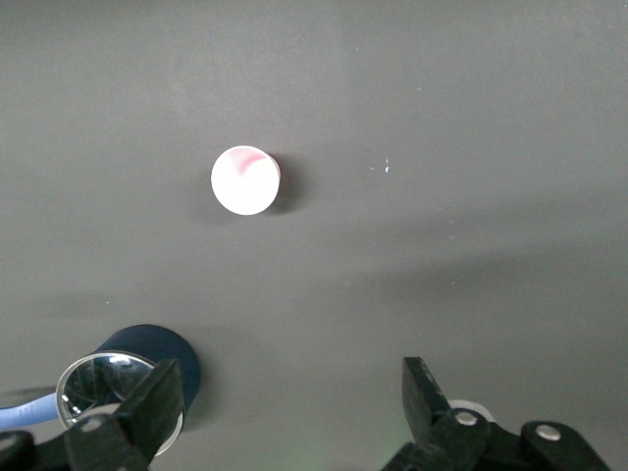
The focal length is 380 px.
1. For this image, determine the depth of pixel (82, 69).
approximately 47.0 centimeters
2. Pick the nearer of pixel (160, 36) and pixel (177, 257).
pixel (160, 36)
3. Estimate the camera's range to pixel (288, 238).
approximately 51.6 centimeters
